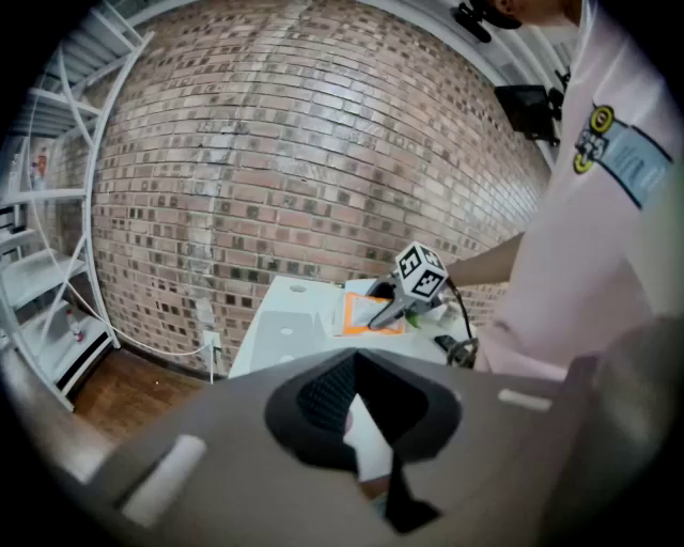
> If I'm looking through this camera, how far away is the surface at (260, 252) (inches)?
21.1
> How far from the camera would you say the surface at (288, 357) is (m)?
0.266
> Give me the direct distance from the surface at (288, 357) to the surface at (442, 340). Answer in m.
0.431
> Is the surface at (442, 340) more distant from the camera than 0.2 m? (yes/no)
yes
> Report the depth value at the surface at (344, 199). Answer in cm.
55.1
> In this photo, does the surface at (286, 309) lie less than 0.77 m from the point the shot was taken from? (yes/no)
yes
